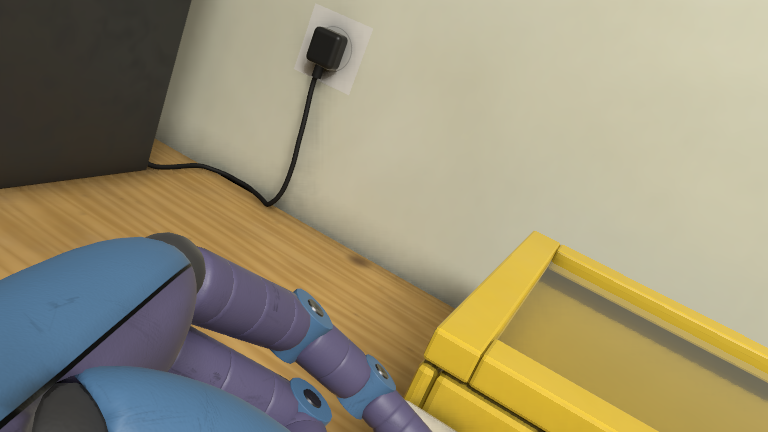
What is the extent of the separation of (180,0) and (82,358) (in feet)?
2.05

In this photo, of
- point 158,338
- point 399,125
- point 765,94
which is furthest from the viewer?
point 399,125

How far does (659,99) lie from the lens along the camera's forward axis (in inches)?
23.00

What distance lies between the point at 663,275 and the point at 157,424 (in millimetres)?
607

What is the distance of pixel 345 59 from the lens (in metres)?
0.70

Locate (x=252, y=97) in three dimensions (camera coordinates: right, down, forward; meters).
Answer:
(-0.160, -0.144, 0.763)

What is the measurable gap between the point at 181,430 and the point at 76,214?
1.800ft

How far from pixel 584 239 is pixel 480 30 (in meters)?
0.24

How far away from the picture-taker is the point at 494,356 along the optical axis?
0.954 feet

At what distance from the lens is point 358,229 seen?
0.73 meters

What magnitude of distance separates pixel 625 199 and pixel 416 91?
0.24 metres

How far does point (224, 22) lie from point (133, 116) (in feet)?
0.59

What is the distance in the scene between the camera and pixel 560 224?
0.64 meters

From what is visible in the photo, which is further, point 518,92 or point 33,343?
point 518,92

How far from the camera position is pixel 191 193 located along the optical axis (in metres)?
0.71

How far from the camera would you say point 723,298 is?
1.936 ft

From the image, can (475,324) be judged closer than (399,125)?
Yes

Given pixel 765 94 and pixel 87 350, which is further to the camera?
pixel 765 94

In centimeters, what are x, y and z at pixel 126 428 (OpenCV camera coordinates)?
(-3.3, 2.7, 7.9)

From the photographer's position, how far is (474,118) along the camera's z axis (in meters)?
0.66

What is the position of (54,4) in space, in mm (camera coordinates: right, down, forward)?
(-274, -176, 520)

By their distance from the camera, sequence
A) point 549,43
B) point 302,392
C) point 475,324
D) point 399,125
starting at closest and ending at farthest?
point 302,392
point 475,324
point 549,43
point 399,125

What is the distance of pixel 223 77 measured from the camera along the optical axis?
77.5 cm
